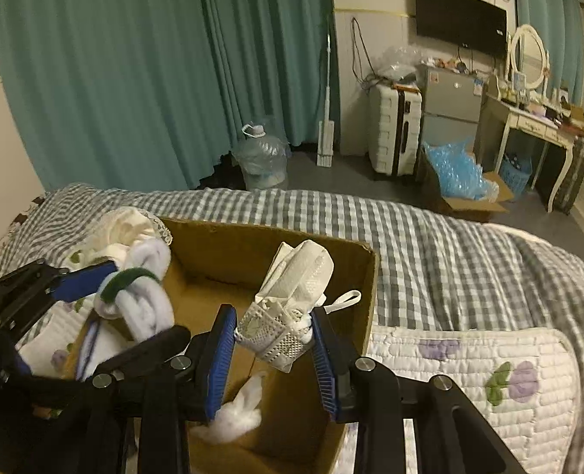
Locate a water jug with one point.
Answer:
(259, 157)

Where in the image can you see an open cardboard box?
[272, 252]

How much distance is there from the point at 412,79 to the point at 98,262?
64.94 inches

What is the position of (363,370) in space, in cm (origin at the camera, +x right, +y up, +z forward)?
(2.3, -4.2, 7.5)

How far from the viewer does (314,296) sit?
4.49 inches

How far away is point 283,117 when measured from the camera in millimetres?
1934

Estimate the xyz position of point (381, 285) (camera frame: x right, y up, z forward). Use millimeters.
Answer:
(105, -55, 296)

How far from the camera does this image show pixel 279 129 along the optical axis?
6.453ft

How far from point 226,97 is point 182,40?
0.629 metres

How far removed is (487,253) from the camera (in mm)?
319

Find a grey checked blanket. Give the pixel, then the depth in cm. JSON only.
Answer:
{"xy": [445, 248], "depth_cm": 32.9}

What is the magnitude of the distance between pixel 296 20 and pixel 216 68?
68.5 cm

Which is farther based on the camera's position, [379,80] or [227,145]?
[227,145]

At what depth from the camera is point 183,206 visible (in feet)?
1.435

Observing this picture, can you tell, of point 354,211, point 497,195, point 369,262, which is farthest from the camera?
point 497,195

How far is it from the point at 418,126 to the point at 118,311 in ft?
5.359

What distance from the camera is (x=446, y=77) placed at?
1.125 meters

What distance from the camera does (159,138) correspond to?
1235mm

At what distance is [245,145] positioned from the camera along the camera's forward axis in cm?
141.8

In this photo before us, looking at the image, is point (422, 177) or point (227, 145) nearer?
point (422, 177)
